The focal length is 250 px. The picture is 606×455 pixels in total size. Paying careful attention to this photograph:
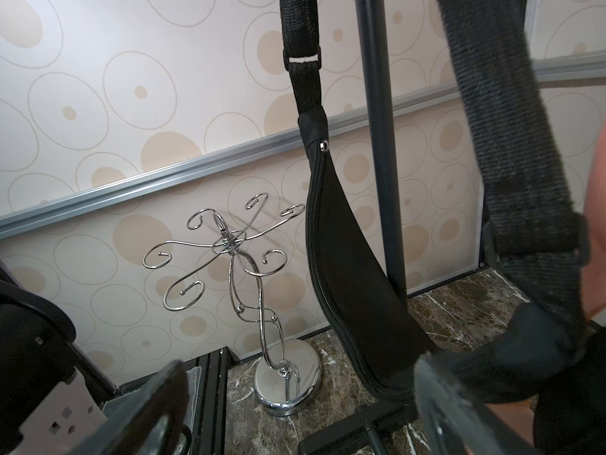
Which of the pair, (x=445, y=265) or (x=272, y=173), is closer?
(x=272, y=173)

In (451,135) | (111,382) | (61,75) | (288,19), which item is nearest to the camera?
(288,19)

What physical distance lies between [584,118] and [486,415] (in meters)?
0.597

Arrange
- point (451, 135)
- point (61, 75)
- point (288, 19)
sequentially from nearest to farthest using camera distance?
point (288, 19)
point (61, 75)
point (451, 135)

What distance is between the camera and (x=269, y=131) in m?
0.466

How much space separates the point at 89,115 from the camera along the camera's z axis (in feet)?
1.300

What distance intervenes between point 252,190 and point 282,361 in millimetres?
330

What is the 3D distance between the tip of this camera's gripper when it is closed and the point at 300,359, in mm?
492

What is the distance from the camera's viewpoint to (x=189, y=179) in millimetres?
441

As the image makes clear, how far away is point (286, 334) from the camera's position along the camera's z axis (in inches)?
26.26

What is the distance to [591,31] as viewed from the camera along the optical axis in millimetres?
386

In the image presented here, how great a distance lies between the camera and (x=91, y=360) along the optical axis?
0.573m

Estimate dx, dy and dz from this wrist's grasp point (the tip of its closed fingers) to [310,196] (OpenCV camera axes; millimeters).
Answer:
(6, -73, 106)

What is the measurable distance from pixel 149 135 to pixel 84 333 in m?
0.431

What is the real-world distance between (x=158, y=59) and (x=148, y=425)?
469 millimetres

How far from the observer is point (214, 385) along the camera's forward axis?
0.559 meters

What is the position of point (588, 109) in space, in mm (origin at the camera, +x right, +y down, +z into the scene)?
(468, -180, 417)

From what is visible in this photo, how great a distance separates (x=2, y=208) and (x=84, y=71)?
0.857ft

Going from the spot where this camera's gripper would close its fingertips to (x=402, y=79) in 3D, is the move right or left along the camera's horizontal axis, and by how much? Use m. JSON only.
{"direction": "right", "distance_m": 0.190}

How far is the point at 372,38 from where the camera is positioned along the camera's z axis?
21.7 centimetres

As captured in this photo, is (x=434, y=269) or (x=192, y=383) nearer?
(x=192, y=383)

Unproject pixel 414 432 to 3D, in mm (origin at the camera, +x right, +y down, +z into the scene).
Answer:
(178, 306, 409)

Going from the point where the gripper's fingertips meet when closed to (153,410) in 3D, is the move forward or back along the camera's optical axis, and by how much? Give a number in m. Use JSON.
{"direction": "back", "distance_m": 0.023}

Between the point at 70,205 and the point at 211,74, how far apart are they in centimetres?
31.5

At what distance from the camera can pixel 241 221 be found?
0.517 meters

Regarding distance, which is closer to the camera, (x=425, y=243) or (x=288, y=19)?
(x=288, y=19)

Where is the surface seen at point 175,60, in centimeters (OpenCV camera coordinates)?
(-20.0, -24.3, 39.4)
